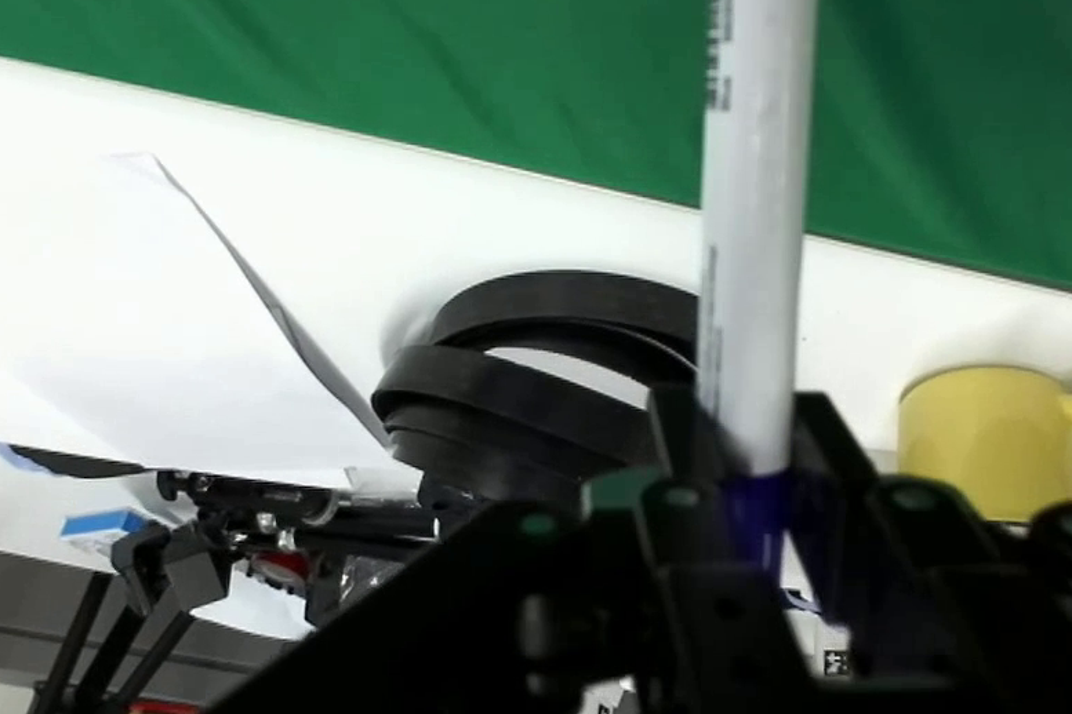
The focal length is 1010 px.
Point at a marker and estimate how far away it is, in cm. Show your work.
Location: (758, 142)
Edges: (703, 200), (804, 205)
Apparent span = sqrt((804 - 703)^2 + (205 - 200)^2) = 101 px
True span: about 1.4 cm
Depth = focal length * true span / apparent span = 1010 * 1.4 / 101 = 14.0 cm
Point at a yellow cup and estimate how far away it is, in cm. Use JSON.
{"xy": [987, 445], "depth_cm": 45.6}
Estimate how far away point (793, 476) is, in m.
0.154
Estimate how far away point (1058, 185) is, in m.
0.344
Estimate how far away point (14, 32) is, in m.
0.362
